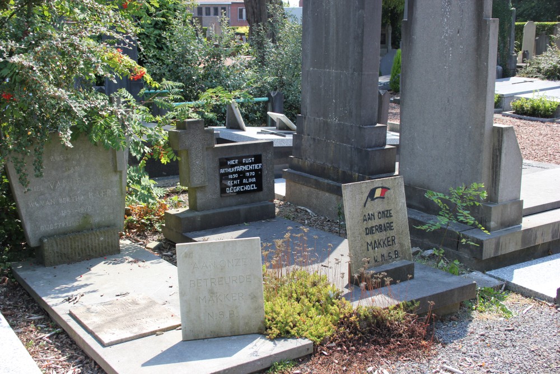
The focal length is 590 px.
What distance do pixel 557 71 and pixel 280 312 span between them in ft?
70.4

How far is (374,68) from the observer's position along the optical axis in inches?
290

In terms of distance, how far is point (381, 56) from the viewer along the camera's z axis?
109ft

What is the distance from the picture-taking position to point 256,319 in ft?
14.3

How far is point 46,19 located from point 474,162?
15.9ft

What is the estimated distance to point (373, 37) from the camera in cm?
723

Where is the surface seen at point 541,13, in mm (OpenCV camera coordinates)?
(17289, -11427, 38812)

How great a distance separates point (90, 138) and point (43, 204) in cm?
85

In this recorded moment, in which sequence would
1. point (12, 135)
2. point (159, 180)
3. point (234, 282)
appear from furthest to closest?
1. point (159, 180)
2. point (12, 135)
3. point (234, 282)

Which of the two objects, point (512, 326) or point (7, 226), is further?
point (7, 226)

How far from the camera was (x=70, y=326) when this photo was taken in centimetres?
450

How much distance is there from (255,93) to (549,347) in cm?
1023

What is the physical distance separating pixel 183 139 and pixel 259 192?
1.28 metres

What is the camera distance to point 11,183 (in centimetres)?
562

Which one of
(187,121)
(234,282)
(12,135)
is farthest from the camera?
(187,121)

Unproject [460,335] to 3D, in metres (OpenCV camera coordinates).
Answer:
(1.45, 1.19, 4.74)

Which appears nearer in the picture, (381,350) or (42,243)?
(381,350)

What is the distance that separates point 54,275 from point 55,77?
73.3 inches

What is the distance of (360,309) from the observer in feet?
14.9

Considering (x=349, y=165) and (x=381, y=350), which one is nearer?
(x=381, y=350)

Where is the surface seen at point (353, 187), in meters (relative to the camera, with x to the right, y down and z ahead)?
(0.62, 0.00, 4.95)

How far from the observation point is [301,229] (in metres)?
6.98

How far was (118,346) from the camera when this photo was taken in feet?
13.6
